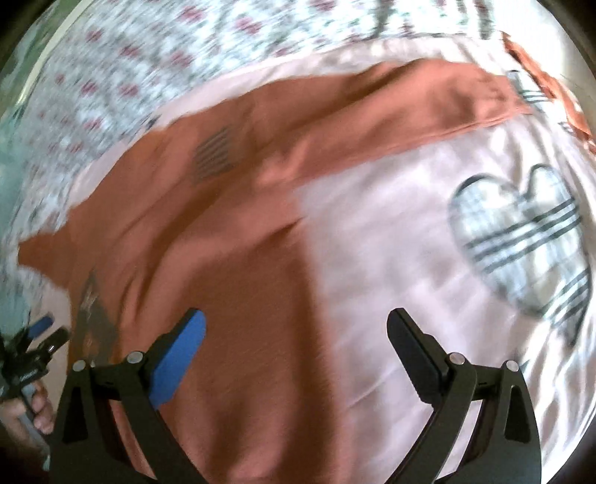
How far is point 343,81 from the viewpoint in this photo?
0.24m

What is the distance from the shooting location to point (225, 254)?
20.7cm

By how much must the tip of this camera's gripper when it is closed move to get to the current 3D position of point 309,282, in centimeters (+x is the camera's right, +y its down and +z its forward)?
(0.9, -1.0, 3.9)

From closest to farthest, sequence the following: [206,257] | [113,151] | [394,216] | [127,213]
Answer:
[394,216] → [206,257] → [127,213] → [113,151]

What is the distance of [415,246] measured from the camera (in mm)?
153

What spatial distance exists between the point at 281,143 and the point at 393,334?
0.20 m

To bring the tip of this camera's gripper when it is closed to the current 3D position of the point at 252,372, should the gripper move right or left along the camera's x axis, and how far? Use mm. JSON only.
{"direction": "left", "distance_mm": 33}

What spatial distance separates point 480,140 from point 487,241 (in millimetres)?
123

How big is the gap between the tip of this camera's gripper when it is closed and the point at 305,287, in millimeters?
39

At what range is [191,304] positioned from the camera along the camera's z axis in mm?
199

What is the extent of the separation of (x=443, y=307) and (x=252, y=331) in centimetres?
14.0

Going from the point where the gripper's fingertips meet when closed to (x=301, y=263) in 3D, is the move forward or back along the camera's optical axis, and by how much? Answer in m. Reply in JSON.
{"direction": "forward", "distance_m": 0.047}

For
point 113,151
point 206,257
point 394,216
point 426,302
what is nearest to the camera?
point 426,302

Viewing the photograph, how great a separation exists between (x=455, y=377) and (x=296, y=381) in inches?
4.34

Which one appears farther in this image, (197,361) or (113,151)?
(113,151)

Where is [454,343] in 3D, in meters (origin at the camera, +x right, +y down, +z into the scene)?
(0.105, 0.064, 0.116)

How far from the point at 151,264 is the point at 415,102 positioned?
370 millimetres

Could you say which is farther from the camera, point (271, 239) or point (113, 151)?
point (113, 151)

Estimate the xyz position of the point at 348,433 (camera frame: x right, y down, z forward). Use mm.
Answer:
(34, 121, 109)

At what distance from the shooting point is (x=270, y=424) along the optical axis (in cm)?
12.6

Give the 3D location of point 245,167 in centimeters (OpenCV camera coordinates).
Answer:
(-5.4, -8.5, 23.2)

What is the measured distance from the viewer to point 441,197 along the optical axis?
159mm

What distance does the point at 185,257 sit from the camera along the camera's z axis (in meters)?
0.21

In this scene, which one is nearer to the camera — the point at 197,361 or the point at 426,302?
the point at 426,302

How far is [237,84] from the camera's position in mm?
325

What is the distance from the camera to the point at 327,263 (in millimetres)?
170

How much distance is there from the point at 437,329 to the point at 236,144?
0.28 meters
